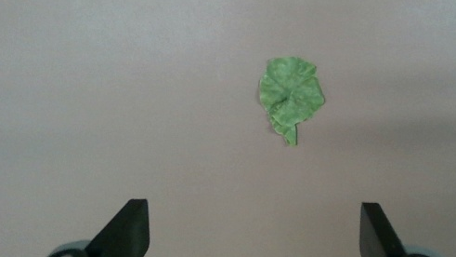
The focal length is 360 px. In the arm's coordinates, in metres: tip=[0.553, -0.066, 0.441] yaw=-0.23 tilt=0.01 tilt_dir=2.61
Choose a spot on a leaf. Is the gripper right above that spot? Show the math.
Leaf: at (290, 89)
Going straight down, the gripper lands at: (275, 99)
Gap right in the image ~ 0.026 m
Gap up in the image ~ 0.016 m
Image right, in the arm's axes = (cos(yaw), sin(yaw)) = (cos(-0.23), sin(-0.23)) = (0.974, -0.228)
Image up, in the arm's axes = (-sin(yaw), cos(yaw)) = (0.228, 0.974)
Move = gap right * image right + gap up * image up = 0.026 * (0.974, -0.228) + 0.016 * (0.228, 0.974) = (0.029, 0.010) m
Goal = tip + move = (0.553, -0.066) + (0.029, 0.010) = (0.582, -0.056) m
Length of the move = sqrt(0.029**2 + 0.010**2) = 0.031 m
Lined up (within 0.02 m)? 0.031 >= 0.02, so no
